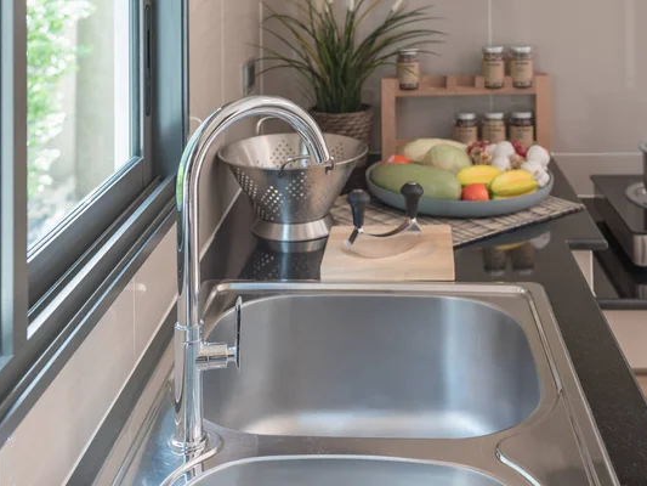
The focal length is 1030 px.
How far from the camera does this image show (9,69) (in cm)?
86

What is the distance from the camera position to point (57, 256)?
1.08 metres

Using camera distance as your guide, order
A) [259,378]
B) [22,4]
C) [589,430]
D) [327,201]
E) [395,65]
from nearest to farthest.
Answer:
1. [22,4]
2. [589,430]
3. [259,378]
4. [327,201]
5. [395,65]

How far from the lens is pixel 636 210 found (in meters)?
2.17

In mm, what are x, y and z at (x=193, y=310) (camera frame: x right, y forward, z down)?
(-132, 1049, 69)

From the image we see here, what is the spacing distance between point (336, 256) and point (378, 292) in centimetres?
15

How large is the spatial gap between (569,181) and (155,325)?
1.55m

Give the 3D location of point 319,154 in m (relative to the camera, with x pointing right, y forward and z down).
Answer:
(0.00, 1.07, -0.09)

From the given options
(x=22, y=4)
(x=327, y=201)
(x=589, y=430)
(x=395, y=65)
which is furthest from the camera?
(x=395, y=65)

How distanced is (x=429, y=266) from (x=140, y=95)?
1.72 ft

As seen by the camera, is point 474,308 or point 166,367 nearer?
point 166,367

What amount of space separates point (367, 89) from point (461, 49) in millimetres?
260

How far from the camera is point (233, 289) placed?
5.18ft

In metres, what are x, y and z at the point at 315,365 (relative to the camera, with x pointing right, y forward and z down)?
(-0.01, 1.55, 0.18)

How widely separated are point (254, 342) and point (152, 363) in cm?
26

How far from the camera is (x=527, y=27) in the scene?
8.49 feet

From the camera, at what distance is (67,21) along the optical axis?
1.16 m

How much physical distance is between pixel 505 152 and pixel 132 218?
1.11 metres

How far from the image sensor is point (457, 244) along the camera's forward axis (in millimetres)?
1840

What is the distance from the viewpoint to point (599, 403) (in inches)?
46.4

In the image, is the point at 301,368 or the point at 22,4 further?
the point at 301,368

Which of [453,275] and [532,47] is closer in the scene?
[453,275]

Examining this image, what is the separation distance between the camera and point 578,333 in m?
1.40
